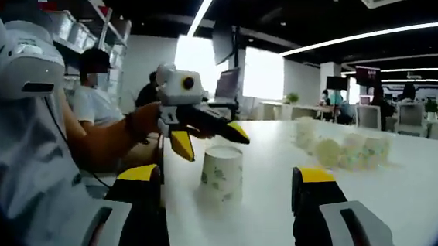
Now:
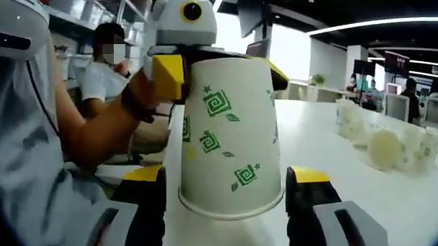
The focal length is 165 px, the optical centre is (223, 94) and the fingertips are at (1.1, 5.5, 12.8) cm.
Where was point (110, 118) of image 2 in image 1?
[110, 139]
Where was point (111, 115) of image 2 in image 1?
[111, 137]
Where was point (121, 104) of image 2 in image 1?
[124, 127]
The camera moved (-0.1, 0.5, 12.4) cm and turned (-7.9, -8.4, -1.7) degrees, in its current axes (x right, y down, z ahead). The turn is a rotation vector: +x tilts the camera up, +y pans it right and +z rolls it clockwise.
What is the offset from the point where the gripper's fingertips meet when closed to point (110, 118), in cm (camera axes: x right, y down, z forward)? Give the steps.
Match in image 1: (110, 139)
Lens distortion: too large to triangulate
Depth by eye ≈ 25.8 cm
Right of the camera ≈ -21.6 cm
Down from the camera ≈ 4.7 cm
Offset = (right, down, depth) − fingertips = (-21.6, 4.7, 25.8) − (1.1, 5.5, 12.8) = (-22.7, -0.8, 13.0) cm
Is that point where the fingertips would close? no
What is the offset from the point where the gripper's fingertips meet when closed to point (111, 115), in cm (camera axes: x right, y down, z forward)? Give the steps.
Match in image 1: (111, 137)
Lens distortion: too large to triangulate
Depth by eye ≈ 26.1 cm
Right of the camera ≈ -21.4 cm
Down from the camera ≈ 4.1 cm
Offset = (right, down, depth) − fingertips = (-21.4, 4.1, 26.1) − (1.1, 5.5, 12.8) = (-22.5, -1.4, 13.3) cm
Is that point where the fingertips would close? no
